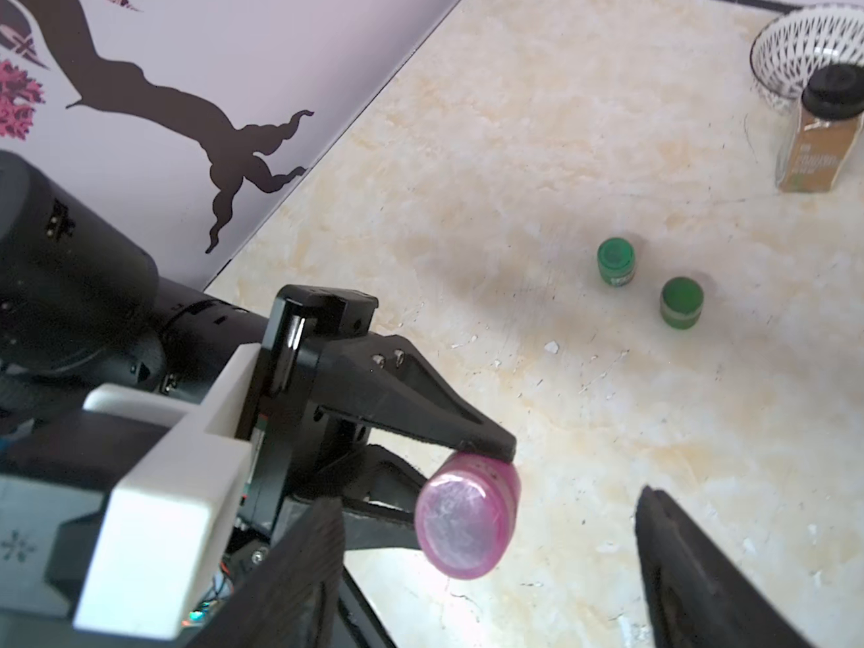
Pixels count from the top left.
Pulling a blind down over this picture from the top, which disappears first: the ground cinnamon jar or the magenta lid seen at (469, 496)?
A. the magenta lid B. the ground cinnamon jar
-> B
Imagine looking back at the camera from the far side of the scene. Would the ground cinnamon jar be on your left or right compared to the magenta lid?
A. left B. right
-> A
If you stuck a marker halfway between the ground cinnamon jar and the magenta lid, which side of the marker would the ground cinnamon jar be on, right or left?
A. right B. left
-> A
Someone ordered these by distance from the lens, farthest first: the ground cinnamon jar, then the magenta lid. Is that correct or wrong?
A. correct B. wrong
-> A
